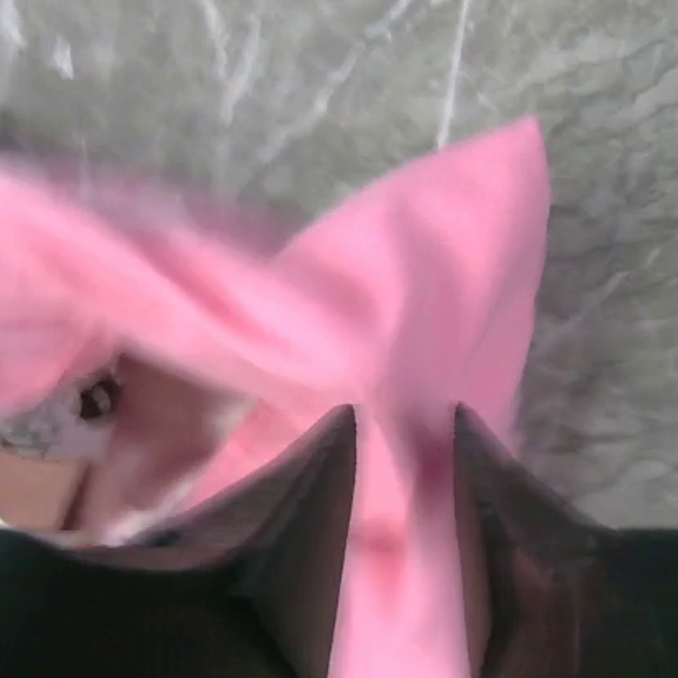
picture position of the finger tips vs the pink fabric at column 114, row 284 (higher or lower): Lower.
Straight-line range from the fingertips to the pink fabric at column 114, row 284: 17.3 centimeters.
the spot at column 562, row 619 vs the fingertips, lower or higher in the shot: Lower.
